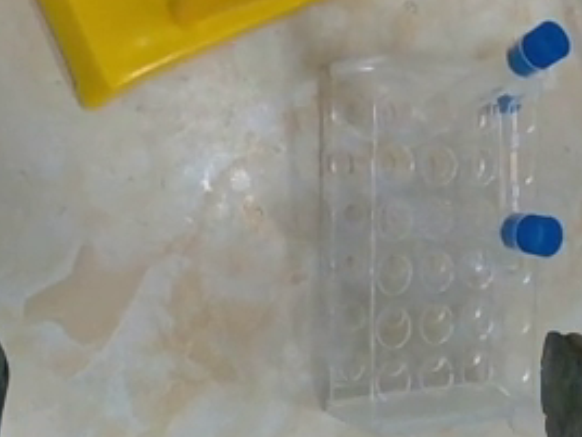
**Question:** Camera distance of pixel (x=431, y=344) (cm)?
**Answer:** Pixel (x=431, y=344) sits about 37.5 centimeters away.

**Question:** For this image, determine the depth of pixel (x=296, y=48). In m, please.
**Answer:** Pixel (x=296, y=48) sits about 0.342 meters away.

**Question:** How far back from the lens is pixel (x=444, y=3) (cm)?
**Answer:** It's 37.4 centimeters away.

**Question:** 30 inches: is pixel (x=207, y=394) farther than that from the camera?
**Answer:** no

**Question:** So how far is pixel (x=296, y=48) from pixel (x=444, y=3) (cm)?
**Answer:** Straight line: 7.1 centimeters.

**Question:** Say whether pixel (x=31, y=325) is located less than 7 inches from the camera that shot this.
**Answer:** no

